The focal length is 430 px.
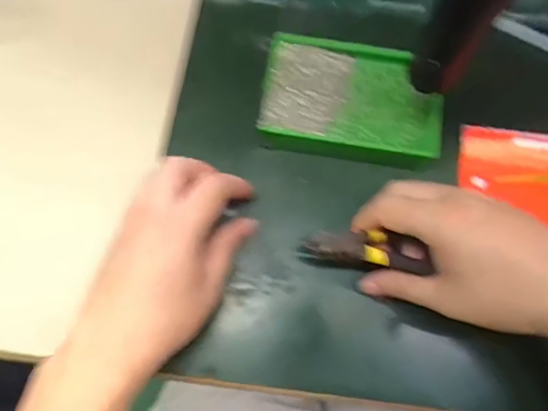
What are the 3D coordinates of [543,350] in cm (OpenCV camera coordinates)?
(17.6, 9.4, 28.2)

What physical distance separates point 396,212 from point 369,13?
0.216m

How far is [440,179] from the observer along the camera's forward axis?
1.175 ft

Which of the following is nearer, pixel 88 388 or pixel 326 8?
pixel 88 388

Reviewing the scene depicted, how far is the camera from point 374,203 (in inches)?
11.81

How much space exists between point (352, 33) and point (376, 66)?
0.091m

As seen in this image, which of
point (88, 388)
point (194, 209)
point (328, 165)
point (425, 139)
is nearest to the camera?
point (88, 388)

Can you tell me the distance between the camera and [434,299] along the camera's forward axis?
277mm

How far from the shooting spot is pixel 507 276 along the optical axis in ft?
0.814

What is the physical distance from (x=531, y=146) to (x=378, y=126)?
5.27 inches

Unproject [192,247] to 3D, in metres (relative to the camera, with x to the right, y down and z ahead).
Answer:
(-0.052, 0.027, 0.275)

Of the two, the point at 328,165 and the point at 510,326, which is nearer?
the point at 510,326

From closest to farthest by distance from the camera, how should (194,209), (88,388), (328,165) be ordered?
(88,388)
(194,209)
(328,165)

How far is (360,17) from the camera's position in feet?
1.326

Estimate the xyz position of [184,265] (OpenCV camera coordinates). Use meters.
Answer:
(-0.056, 0.038, 0.271)

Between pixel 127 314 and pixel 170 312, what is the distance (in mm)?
26

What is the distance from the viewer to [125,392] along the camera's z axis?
246 millimetres

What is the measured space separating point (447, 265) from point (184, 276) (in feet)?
0.537

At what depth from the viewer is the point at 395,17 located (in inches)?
15.43

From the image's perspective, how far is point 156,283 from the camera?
0.259 m

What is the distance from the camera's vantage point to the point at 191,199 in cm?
28.2

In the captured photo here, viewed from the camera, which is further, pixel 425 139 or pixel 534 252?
pixel 425 139

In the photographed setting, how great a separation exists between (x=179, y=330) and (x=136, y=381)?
0.037 meters
